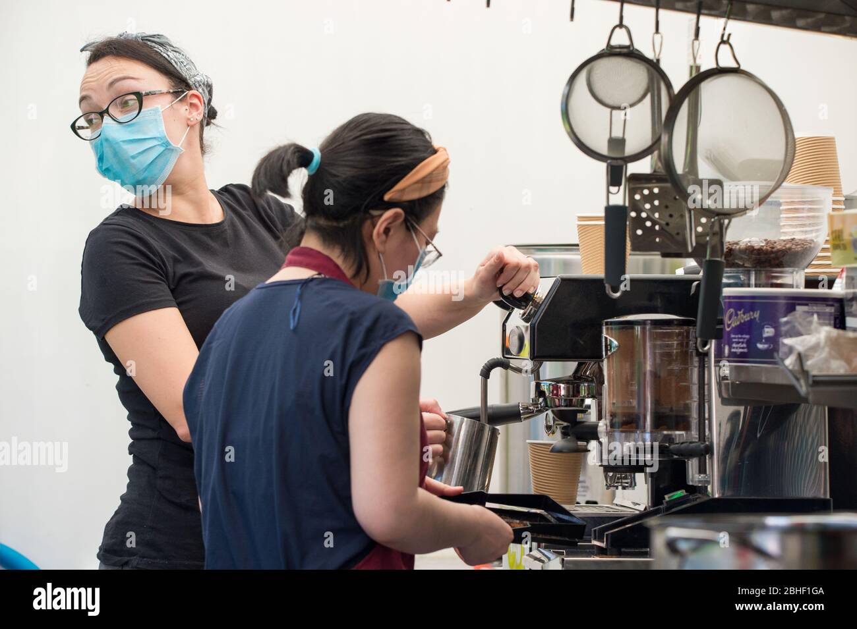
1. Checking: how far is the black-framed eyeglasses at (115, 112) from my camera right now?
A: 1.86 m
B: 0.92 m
A
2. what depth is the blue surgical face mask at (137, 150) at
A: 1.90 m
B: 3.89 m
A
